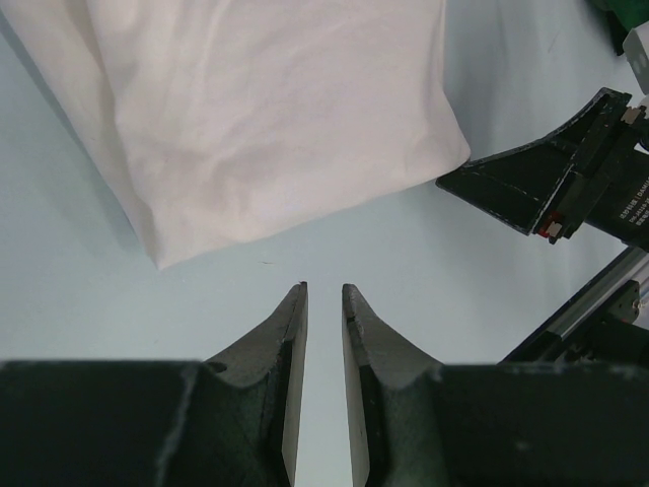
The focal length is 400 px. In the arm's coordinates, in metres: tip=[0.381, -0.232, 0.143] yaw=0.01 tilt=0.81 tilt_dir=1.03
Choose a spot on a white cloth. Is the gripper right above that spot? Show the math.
White cloth: at (264, 112)
Going straight down, the gripper lands at: (249, 248)
Offset right in the picture ≈ 0.011 m
Offset up in the picture ≈ 0.074 m
Picture right, in the arm's axes = (cos(yaw), sin(yaw)) = (cos(0.01), sin(0.01)) = (1.000, 0.010)
Picture up, in the arm's axes = (-sin(yaw), cos(yaw)) = (-0.010, 1.000)
Move = offset right × picture right + offset up × picture up = 0.011 × (1.000, 0.010) + 0.074 × (-0.010, 1.000) = (0.010, 0.074) m
Goal = tip + move = (0.381, -0.232) + (0.010, 0.074) = (0.391, -0.158) m
Distance to move = √(0.010² + 0.074²) = 0.075 m
Lined up (within 0.02 m)? 0.075 ≥ 0.02, so no
